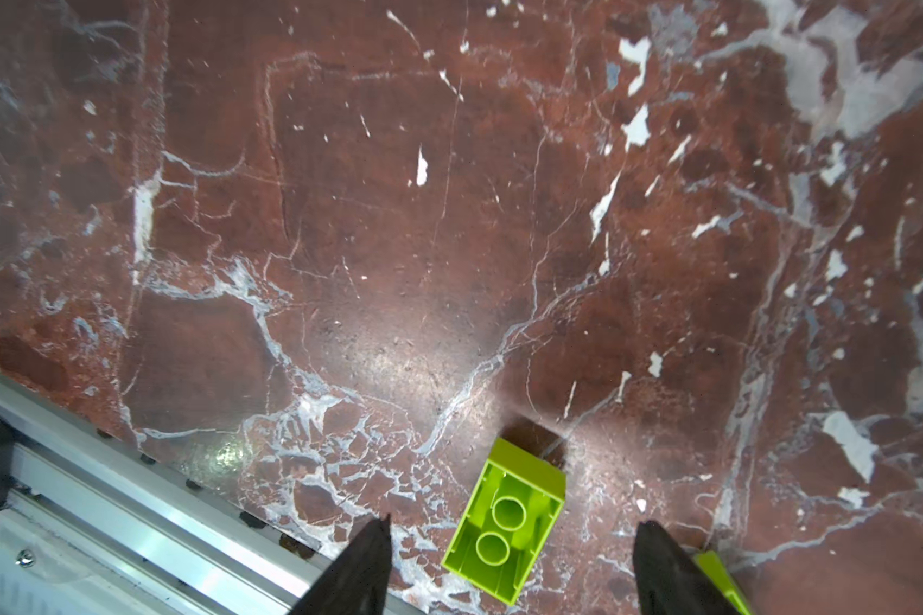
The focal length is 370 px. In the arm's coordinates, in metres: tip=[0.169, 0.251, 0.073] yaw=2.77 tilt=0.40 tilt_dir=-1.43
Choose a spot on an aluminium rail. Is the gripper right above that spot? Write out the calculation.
Aluminium rail: at (140, 507)
Going straight down, the gripper lands at: (533, 436)
Offset right in the image ≈ -0.217 m
Offset up in the image ≈ -0.055 m
Image right, in the arm's axes = (cos(yaw), sin(yaw)) = (cos(2.77), sin(2.77)) = (-0.932, 0.363)
Image up, in the arm's axes = (-sin(yaw), cos(yaw)) = (-0.363, -0.932)
Move = offset right * image right + offset up * image up = -0.217 * (-0.932, 0.363) + (-0.055) * (-0.363, -0.932) = (0.222, -0.028) m
Goal = tip + move = (0.169, 0.251) + (0.222, -0.028) = (0.391, 0.223) m
Length of the move = sqrt(0.222^2 + (-0.028)^2) = 0.224 m
Lined up (within 0.02 m)? 0.224 >= 0.02, so no
